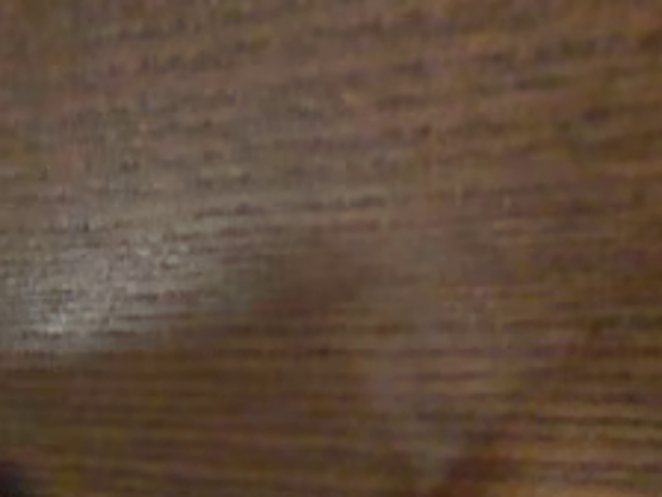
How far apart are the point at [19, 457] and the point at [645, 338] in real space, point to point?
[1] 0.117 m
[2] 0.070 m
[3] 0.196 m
[2] 0.070 m
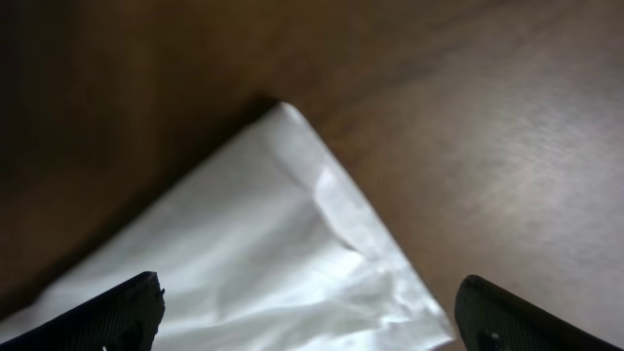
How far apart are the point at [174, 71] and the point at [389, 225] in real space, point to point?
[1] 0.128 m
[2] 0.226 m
[1] 0.128 m
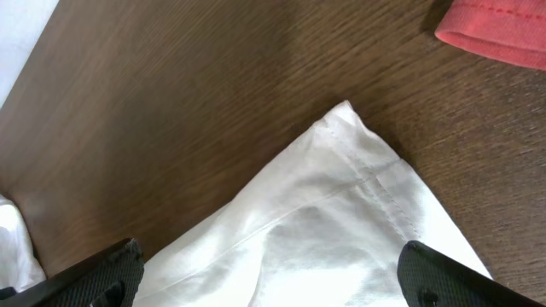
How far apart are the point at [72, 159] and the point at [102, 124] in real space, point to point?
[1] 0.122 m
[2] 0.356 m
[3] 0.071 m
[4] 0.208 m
[3] 0.071 m
